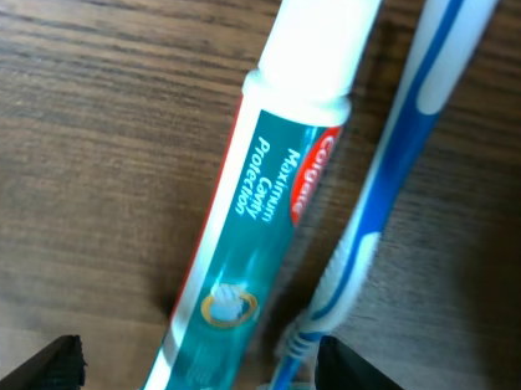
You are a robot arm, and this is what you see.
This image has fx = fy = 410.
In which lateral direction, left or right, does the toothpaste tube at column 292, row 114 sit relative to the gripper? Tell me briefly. Going by the photo, right.
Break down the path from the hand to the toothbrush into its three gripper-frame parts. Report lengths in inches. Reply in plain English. 1.9 in right, 2.9 in up and 0.5 in forward in the hand's frame.
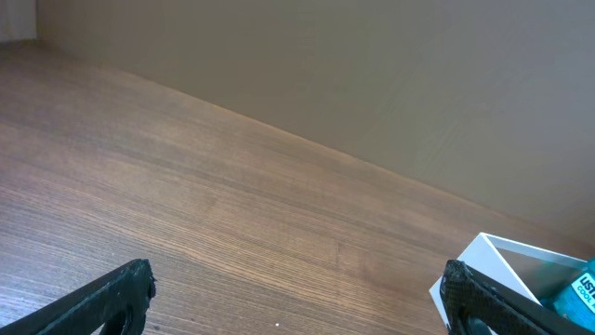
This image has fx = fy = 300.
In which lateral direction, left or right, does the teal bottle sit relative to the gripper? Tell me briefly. Going by the photo, right.
